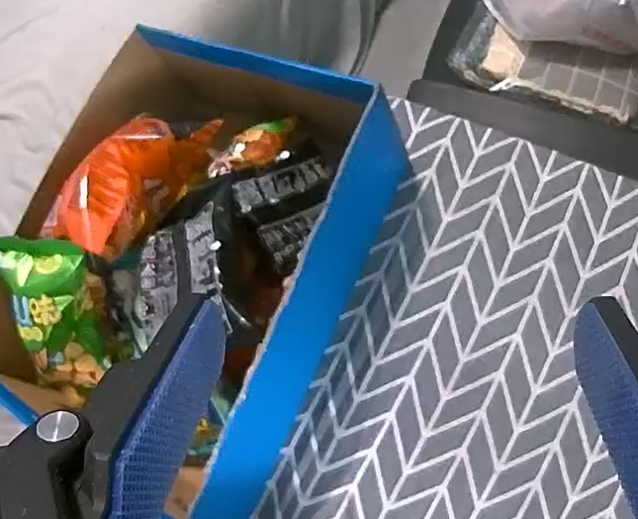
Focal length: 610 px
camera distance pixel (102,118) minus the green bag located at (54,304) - 84 millimeters
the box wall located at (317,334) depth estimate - 408 millimeters
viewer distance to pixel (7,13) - 1112 millimeters
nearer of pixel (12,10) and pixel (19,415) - Pixel (19,415)
